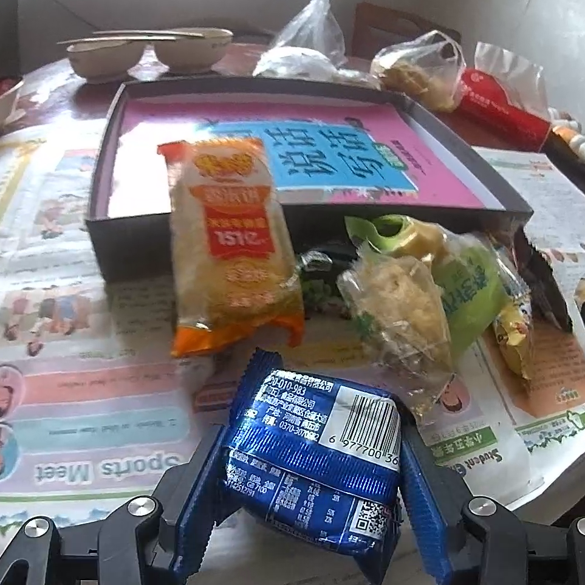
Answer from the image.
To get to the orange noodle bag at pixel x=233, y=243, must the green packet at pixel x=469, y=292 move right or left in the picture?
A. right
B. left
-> B
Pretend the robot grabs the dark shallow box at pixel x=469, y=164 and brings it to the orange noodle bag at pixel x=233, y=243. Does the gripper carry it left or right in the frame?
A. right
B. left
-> B
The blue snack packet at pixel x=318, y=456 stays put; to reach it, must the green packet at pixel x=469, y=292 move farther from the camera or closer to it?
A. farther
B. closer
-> B
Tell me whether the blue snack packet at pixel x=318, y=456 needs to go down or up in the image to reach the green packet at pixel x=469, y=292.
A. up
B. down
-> A
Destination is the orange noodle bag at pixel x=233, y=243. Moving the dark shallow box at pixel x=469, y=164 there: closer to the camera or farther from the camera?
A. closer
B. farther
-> A
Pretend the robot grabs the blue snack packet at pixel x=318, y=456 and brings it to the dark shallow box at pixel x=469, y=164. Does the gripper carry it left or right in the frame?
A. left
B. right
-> B
